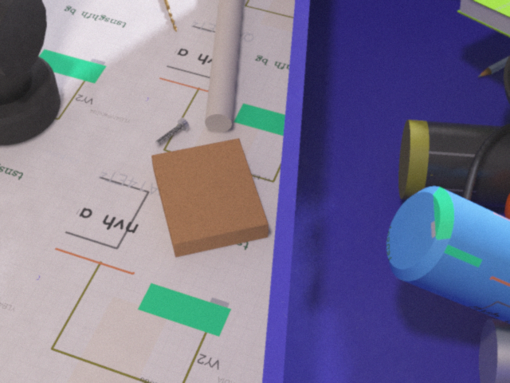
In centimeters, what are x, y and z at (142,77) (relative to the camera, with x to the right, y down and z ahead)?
(-11.0, -11.1, 82.7)

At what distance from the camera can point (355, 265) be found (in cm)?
69.3

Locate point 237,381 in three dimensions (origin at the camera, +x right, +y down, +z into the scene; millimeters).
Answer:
(-13, 141, 633)

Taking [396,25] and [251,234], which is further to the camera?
[396,25]

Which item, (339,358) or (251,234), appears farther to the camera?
(251,234)

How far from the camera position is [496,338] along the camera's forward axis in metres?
0.591

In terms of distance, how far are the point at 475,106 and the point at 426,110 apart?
0.047 m

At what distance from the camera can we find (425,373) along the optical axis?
63.5cm

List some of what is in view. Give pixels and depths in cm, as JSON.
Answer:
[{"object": "bolt", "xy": [180, 126], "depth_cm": 77.8}]

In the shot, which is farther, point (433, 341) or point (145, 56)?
point (145, 56)

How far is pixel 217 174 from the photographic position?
0.727 m

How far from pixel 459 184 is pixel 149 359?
0.929 ft

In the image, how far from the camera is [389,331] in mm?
656

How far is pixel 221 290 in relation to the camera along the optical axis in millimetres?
681

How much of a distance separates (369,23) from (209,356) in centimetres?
40.6

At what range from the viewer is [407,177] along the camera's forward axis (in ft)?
2.260

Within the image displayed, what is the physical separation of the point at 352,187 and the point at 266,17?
0.237m

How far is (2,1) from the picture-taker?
0.677 meters
